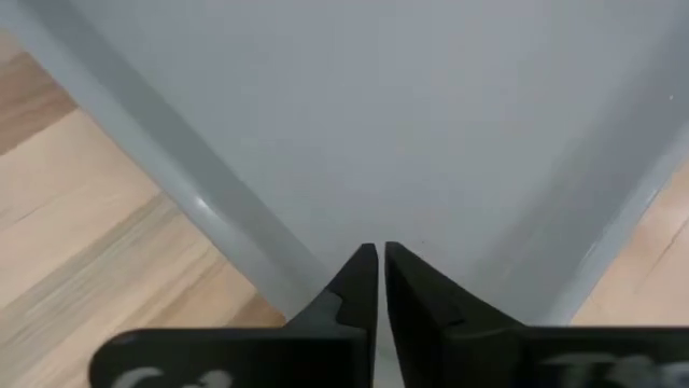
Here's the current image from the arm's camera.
Prompt: distance camera the spot at column 659, row 132
Measure in millimeters.
Response: Roughly 169 mm

Prompt: Distance between the spot at column 673, row 299 and the spot at column 44, row 86 please
Measure in millimeters.
Response: Roughly 293 mm

Prompt: how far away is the spot at column 280, row 99 from the camera in this shot
Measure in millimeters.
Response: Roughly 144 mm

Prompt: Quick one: the spot at column 508, row 45 or the spot at column 158, row 259, which is farther out from the camera?
Response: The spot at column 508, row 45

Prompt: From this vantage point, how far off is the spot at column 457, row 153 in millimeters?
Response: Roughly 157 mm

